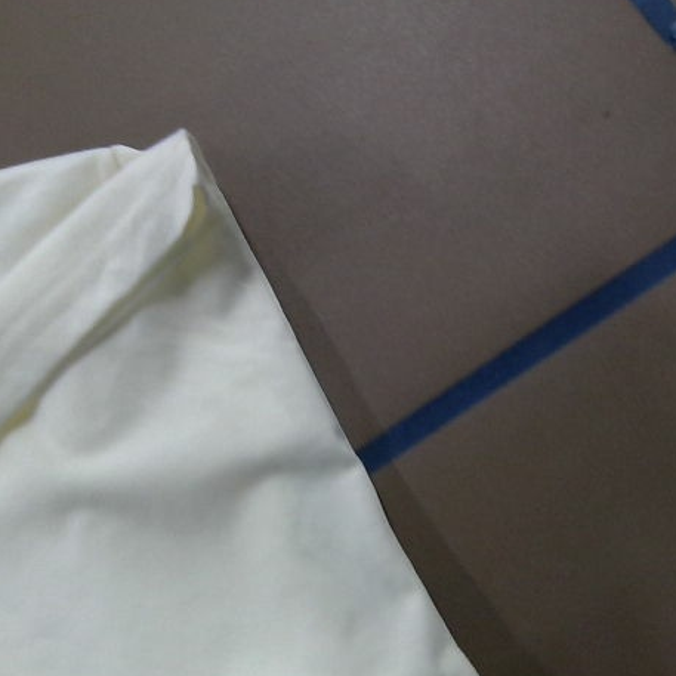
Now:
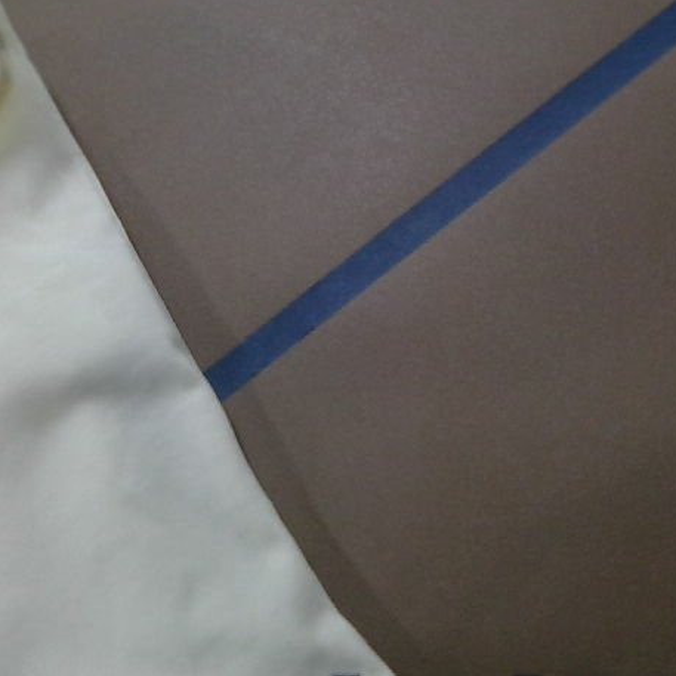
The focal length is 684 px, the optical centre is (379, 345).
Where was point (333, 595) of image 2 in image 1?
[456, 634]
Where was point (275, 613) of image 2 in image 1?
[414, 645]
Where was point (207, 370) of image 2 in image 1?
[360, 451]
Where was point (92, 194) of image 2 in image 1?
[269, 303]
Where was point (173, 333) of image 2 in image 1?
[336, 426]
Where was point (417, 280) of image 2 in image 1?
[530, 395]
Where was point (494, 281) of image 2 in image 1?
[592, 402]
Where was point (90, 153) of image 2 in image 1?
[264, 263]
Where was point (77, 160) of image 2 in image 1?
[256, 272]
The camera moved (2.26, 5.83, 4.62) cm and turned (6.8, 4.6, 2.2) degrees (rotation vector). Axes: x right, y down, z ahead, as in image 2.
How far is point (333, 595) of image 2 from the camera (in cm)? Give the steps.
Match in image 1: (456, 634)
Lens distortion: small
With the camera's turn undone = (456, 634) rotated by (-6.8, -4.6, -2.2) degrees = (417, 730)
Parallax in y = 730 - 595 = 135 px
Pixels from centre = 730 - 345 = 385 px
Depth = (focal length · move down - pixels from centre · move ahead) / parallax = (684 · 5.83 - 385 · 4.62) / 135 = (3987.72 - 1778.7) / 135 = 2209.02 / 135 = 16.4 cm
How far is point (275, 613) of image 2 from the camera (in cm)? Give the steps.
Match in image 1: (414, 645)
Lens distortion: small
With the camera's turn undone = (414, 645) rotated by (-6.8, -4.6, -2.2) degrees = (373, 746)
Parallax in y = 746 - 613 = 133 px
Pixels from centre = 746 - 345 = 401 px
Depth = (focal length · move down - pixels from centre · move ahead) / parallax = (684 · 5.83 - 401 · 4.62) / 133 = (3987.72 - 1852.62) / 133 = 2135.1 / 133 = 16.1 cm
